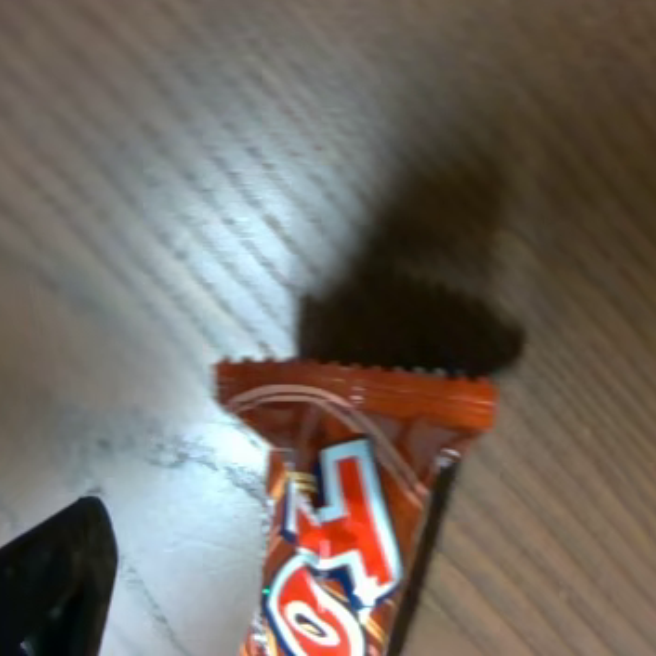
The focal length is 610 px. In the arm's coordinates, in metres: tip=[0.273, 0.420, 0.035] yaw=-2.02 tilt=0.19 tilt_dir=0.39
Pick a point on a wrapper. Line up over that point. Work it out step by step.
Wrapper: pixel (370, 430)
Going straight down, the gripper lands at: (386, 487)
Offset right in the picture ≈ -0.003 m
Offset up in the picture ≈ 0.011 m
Picture right, in the arm's axes = (cos(yaw), sin(yaw)) = (cos(-2.02), sin(-2.02)) = (-0.434, -0.901)
Picture up, in the arm's axes = (-sin(yaw), cos(yaw)) = (0.901, -0.434)
Move = offset right × picture right + offset up × picture up = -0.003 × (-0.434, -0.901) + 0.011 × (0.901, -0.434) = (0.011, -0.002) m
Target = tip + move = (0.273, 0.420) + (0.011, -0.002) = (0.284, 0.418) m
Length of the move = √(0.011² + (-0.002)²) = 0.011 m
Lined up to begin with (within 0.02 m)? 0.011 < 0.02, so yes
